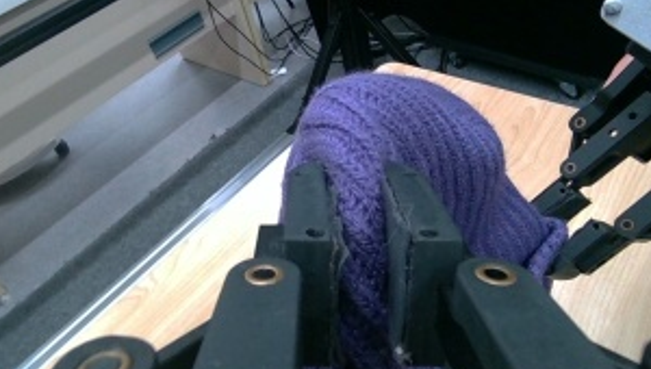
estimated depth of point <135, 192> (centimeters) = 153.9
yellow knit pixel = No yellow knit in view.
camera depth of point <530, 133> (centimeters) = 59.0
